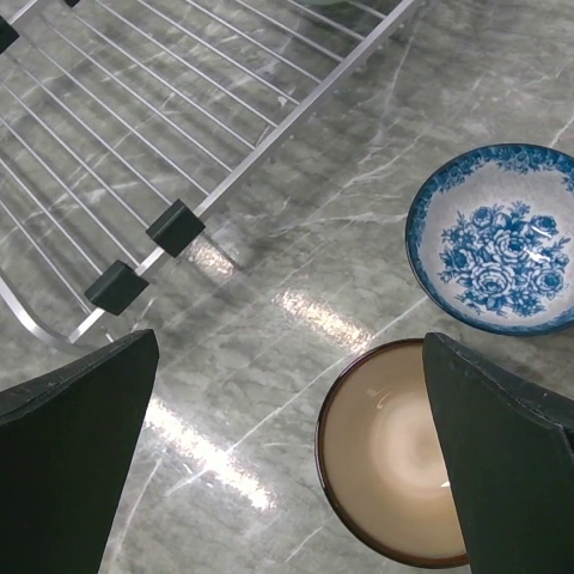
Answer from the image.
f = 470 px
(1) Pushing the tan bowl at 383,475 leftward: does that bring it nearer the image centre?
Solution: yes
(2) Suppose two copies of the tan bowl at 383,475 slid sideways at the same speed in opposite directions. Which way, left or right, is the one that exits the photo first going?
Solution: right
